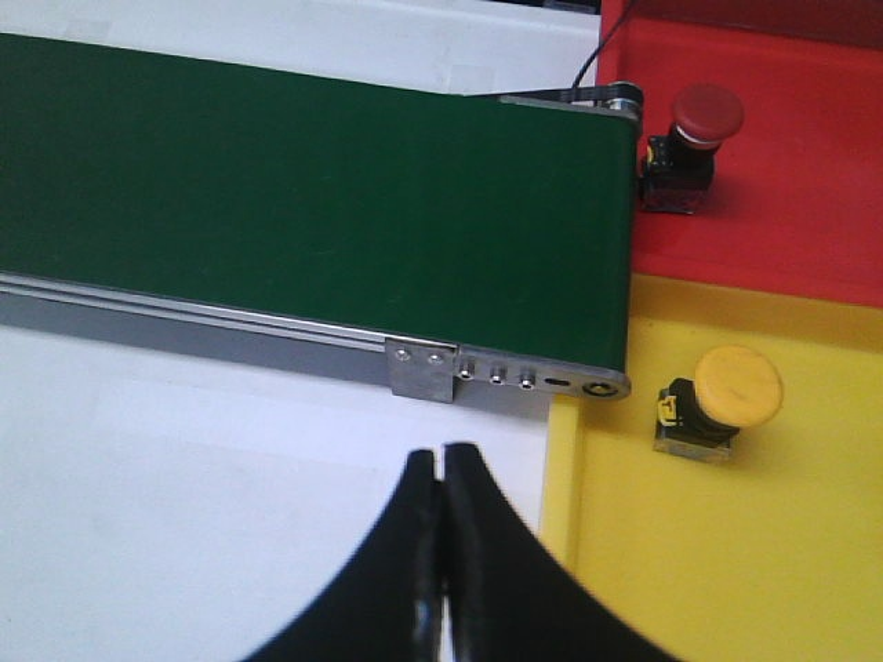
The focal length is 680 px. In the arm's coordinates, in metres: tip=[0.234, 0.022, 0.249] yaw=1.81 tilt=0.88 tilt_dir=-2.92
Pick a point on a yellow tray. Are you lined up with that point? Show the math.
Yellow tray: pixel (747, 557)
Going straight down, the gripper lands at: (448, 631)
Gap right in the picture ≈ 0.147 m
Gap up in the picture ≈ 0.031 m
Picture right, in the arm's axes = (cos(yaw), sin(yaw)) = (cos(1.81), sin(1.81)) = (-0.237, 0.972)
Picture up, in the arm's axes = (-sin(yaw), cos(yaw)) = (-0.972, -0.237)
Move = gap right × picture right + gap up × picture up = 0.147 × (-0.237, 0.972) + 0.031 × (-0.972, -0.237) = (-0.065, 0.136) m
Goal = tip + move = (0.234, 0.022) + (-0.065, 0.136) = (0.169, 0.158) m
Distance to move = √((-0.065)² + 0.136²) = 0.151 m
Lined up (within 0.02 m)? 0.151 ≥ 0.02, so no
